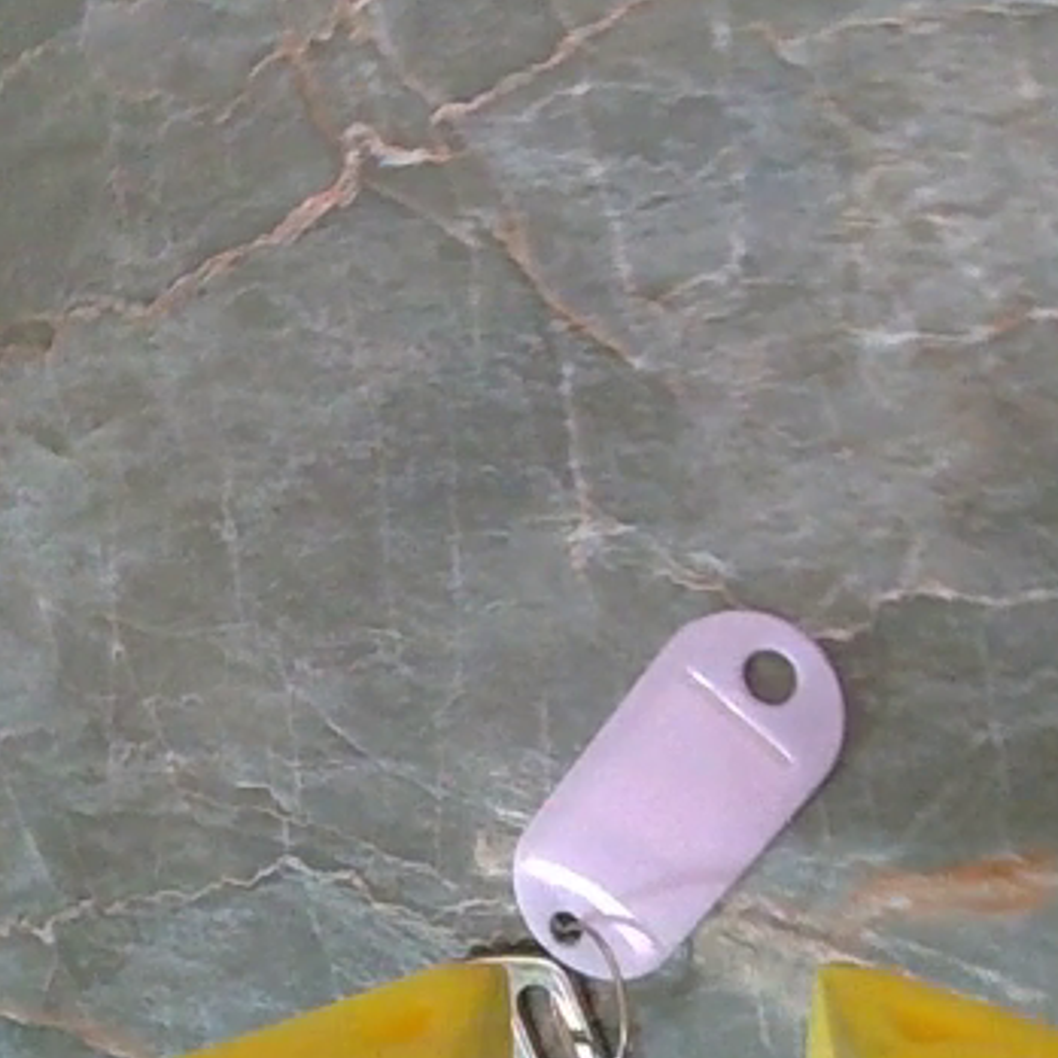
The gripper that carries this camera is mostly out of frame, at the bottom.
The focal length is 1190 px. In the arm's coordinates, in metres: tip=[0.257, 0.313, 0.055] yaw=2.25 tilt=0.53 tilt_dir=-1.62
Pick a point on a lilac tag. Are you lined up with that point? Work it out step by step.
Lilac tag: at (685, 791)
Where the gripper would land: (806, 862)
Offset right in the image ≈ -0.012 m
Offset up in the image ≈ 0.009 m
Image right, in the arm's axes = (cos(yaw), sin(yaw)) = (cos(2.25), sin(2.25)) = (-0.628, 0.778)
Image up, in the arm's axes = (-sin(yaw), cos(yaw)) = (-0.778, -0.628)
Move = offset right × image right + offset up × image up = -0.012 × (-0.628, 0.778) + 0.009 × (-0.778, -0.628) = (0.001, -0.015) m
Goal = tip + move = (0.257, 0.313) + (0.001, -0.015) = (0.258, 0.298) m
Distance to move = √(0.001² + (-0.015)²) = 0.015 m
Lined up (within 0.02 m)? 0.015 < 0.02, so yes
